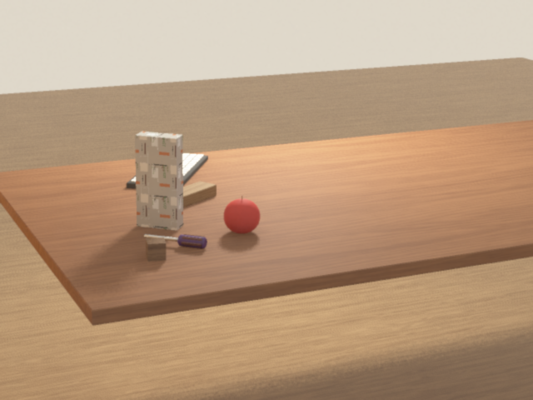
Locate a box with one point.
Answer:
(159, 180)

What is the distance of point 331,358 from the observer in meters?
3.306

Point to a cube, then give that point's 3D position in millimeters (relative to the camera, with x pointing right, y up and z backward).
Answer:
(156, 249), at (-218, -98, -2225)

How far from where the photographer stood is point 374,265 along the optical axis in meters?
2.225

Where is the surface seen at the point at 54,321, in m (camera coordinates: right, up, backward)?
(-0.667, -0.381, -3.545)

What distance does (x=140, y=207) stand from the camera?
2.424m

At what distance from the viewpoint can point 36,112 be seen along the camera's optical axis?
6.409 metres

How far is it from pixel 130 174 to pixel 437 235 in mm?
838

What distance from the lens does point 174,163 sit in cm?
237.1

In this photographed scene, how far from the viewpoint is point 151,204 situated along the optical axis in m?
2.414

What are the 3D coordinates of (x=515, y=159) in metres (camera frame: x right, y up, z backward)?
(0.667, 0.108, -3.025)

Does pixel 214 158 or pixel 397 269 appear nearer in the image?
pixel 397 269

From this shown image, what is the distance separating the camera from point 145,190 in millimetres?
2408

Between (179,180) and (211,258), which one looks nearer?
(211,258)

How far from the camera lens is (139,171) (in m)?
2.400

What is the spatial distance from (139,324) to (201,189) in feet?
3.378

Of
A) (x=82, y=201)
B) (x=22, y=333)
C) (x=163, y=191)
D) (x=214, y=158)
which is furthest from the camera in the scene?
(x=22, y=333)

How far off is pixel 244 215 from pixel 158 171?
0.206 meters

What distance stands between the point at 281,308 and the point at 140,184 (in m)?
1.356
